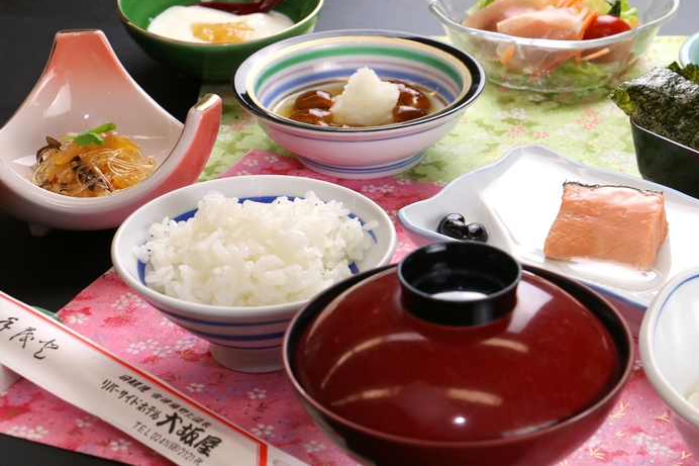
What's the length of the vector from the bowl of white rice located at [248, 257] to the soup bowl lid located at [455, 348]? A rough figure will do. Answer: 5 inches
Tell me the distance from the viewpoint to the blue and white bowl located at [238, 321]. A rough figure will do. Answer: 18 inches
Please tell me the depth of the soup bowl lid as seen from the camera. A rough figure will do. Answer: 15 inches
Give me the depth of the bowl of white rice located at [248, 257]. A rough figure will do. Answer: 19 inches
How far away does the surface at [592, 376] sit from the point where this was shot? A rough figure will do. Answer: 16 inches
